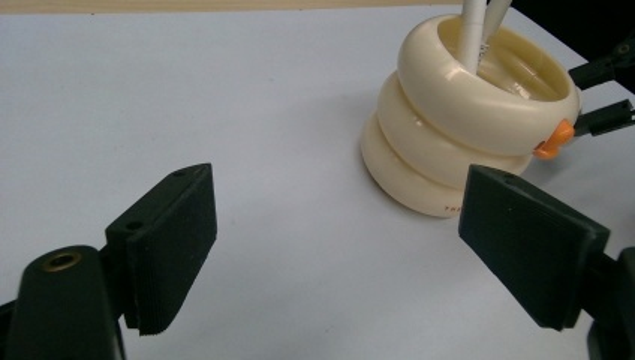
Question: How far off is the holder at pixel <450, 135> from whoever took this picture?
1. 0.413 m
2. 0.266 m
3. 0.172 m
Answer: 3. 0.172 m

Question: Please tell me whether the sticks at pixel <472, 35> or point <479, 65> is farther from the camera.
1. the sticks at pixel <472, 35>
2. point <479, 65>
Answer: 2. point <479, 65>

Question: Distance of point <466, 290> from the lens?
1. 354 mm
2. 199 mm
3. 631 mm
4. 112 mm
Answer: 2. 199 mm

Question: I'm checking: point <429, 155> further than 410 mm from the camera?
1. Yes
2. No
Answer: 2. No

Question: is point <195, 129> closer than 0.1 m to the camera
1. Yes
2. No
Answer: 2. No

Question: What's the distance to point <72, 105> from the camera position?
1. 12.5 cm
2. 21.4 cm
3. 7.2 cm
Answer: 2. 21.4 cm

